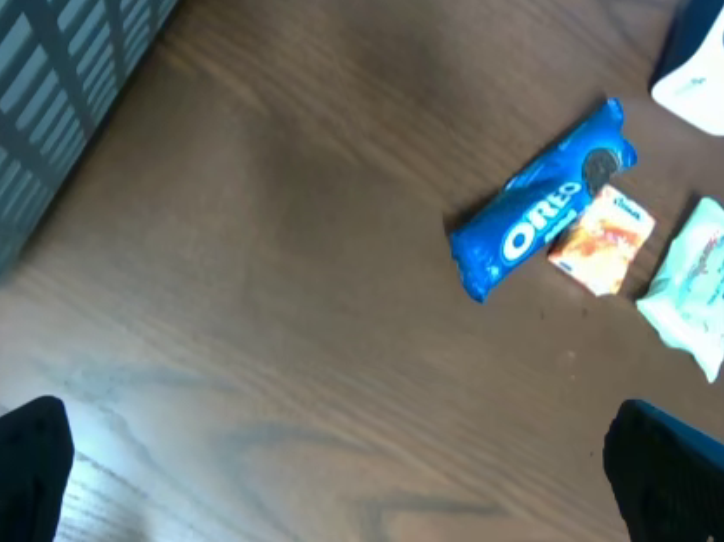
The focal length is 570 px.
[request] Under 10 inches from my fingertips to the blue packet at <546, 195>? Write 1 for yes and 0 for no.
[reply] 0
